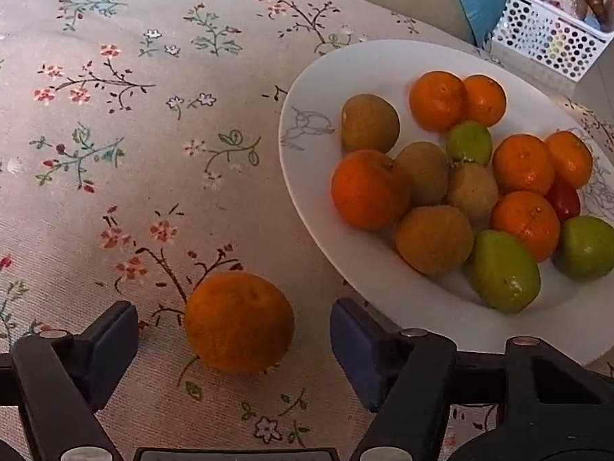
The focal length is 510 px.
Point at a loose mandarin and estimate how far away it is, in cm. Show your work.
Location: (239, 322)
Endpoints: (183, 323), (294, 323)
Span in the image = 294 - 183 = 111 px
Physical span ~ 3.4 cm
Distance = focal length * physical span / span in the image = 510 * 3.4 / 111 = 15.6 cm
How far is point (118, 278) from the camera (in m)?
0.180
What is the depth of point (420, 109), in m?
0.240
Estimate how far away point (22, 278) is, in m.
0.172
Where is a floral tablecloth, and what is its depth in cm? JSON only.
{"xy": [18, 153], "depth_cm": 21.2}
